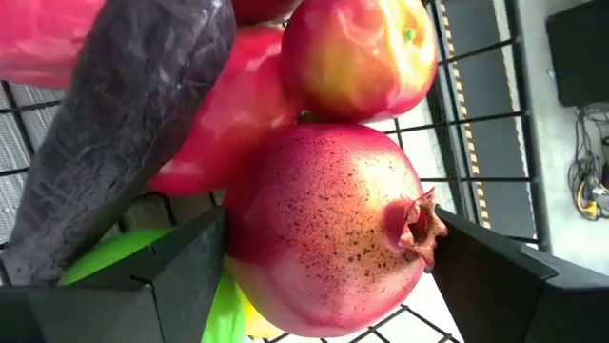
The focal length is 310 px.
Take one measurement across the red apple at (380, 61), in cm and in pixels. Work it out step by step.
True size ≈ 6.2 cm
Edges: (284, 61), (436, 61)
Apparent size = 436 - 284 = 152 px
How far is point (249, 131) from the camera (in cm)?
14.2
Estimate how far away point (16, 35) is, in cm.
10.3
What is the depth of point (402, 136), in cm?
26.1
